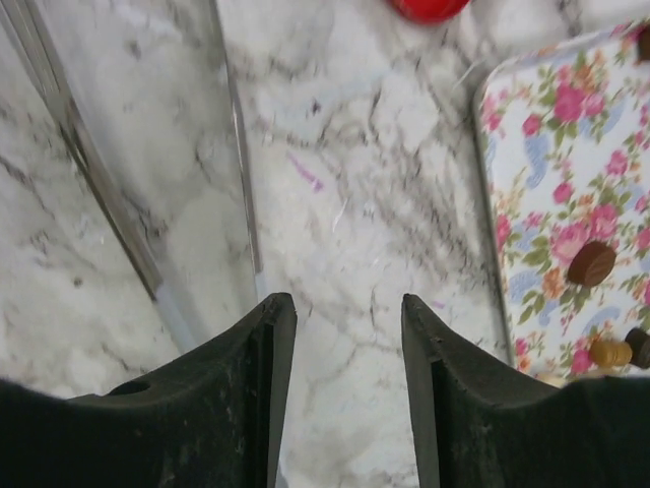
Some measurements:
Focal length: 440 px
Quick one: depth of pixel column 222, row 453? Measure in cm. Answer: 7.6 cm from the camera.
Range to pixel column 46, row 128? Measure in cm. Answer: About 19.5 cm.
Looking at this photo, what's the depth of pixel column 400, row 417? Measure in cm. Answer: Estimated at 29.8 cm.
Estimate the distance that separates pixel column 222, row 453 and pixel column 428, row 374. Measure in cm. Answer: About 3.9 cm.
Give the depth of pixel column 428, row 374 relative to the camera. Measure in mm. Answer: About 82 mm from the camera.
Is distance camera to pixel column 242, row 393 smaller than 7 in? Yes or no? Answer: yes
